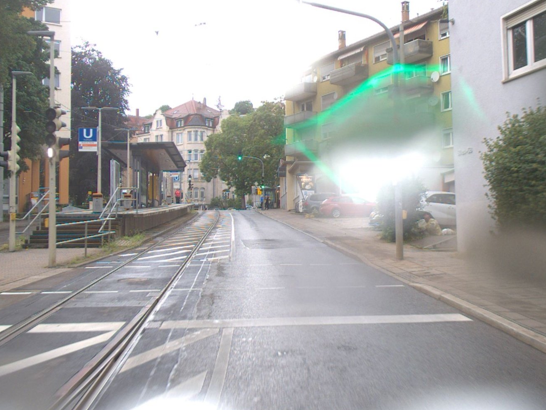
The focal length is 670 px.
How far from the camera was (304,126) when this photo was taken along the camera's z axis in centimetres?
6845

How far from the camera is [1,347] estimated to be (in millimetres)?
7110

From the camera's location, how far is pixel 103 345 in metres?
7.18

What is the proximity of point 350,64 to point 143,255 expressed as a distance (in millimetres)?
45064

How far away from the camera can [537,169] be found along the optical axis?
11.2 m

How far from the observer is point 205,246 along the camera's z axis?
68.4 ft

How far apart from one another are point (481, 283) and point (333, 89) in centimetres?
5505

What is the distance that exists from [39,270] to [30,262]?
88.8 inches

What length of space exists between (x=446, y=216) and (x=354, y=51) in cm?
3931

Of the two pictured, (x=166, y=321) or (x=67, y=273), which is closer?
(x=166, y=321)

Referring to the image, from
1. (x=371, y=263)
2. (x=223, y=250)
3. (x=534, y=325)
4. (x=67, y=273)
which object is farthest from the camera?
(x=223, y=250)

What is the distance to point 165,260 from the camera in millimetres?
16583

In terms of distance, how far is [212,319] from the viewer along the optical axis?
8479 millimetres

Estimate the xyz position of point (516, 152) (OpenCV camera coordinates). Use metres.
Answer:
(4.23, -0.87, 11.42)

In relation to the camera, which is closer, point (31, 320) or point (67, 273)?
point (31, 320)

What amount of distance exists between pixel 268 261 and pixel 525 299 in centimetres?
772

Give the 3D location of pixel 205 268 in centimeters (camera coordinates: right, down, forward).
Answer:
(-144, 130, 1447)

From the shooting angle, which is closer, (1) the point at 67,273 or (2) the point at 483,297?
(2) the point at 483,297

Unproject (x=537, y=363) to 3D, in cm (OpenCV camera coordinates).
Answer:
(242, 139, 605)

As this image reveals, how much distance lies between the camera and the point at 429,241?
783 inches

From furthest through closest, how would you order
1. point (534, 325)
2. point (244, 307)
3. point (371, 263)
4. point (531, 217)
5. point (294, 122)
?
point (294, 122) > point (371, 263) > point (531, 217) > point (244, 307) > point (534, 325)

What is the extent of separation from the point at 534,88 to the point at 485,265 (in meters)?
3.86

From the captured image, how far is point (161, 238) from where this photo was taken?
2536 centimetres
